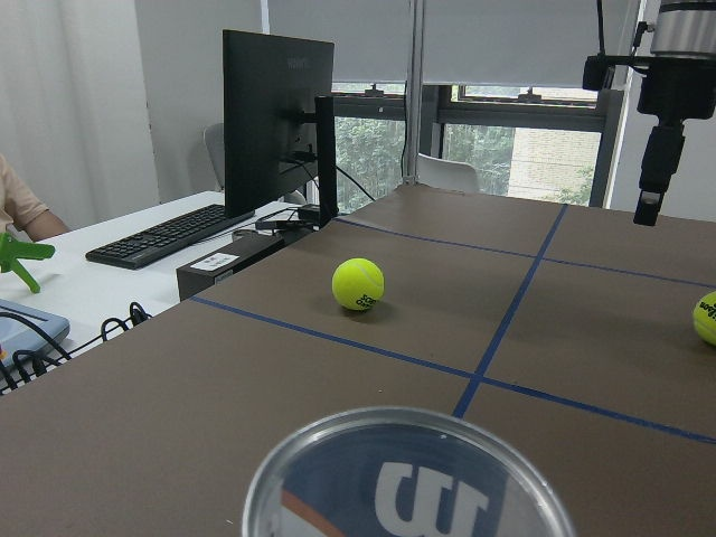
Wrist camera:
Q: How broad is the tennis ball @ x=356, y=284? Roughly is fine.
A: Roughly 0.07 meters.
